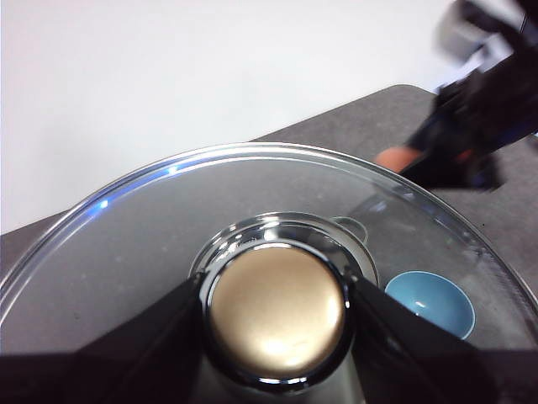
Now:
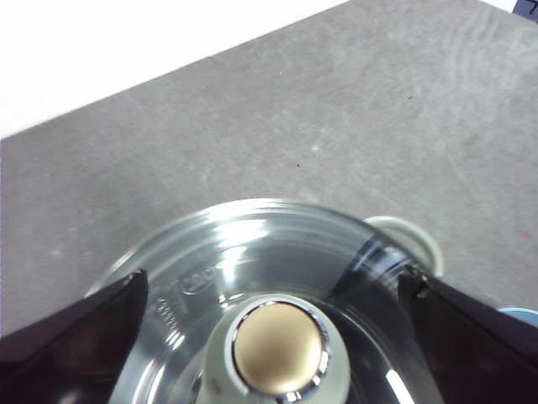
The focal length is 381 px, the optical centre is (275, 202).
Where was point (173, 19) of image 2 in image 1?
[234, 120]
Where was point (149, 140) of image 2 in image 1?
[216, 191]
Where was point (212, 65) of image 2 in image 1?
hidden
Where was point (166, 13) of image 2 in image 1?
[230, 117]
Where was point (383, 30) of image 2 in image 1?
[373, 121]
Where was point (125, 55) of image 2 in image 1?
[204, 142]
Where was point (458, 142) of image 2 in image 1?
hidden
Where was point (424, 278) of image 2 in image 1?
on the gripper
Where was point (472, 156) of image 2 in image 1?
hidden
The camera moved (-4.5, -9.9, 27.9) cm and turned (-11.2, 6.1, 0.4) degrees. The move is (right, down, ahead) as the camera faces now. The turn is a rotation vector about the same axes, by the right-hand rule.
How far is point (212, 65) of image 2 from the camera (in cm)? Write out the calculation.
In image 1: hidden, so can't triangulate
Depth by eye ≈ 63.4 cm
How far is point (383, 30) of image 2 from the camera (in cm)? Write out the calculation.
In image 1: (373, 121)
Lens distortion: small
Without the rotation = (373, 121) rotated by (11.2, -6.1, -0.4) degrees = (335, 41)
Shift in x = 335 − 383 = -48 px
Pixels from centre = 335 − 275 = 60 px
Depth = (focal length × move right − pixels from centre × move ahead) ÷ shift = (381 × (-4.5) − 60 × 27.9) ÷ (-48) = (-1714.5 − 1674) ÷ (-48) = -3388.5 ÷ (-48) = 70.6 cm
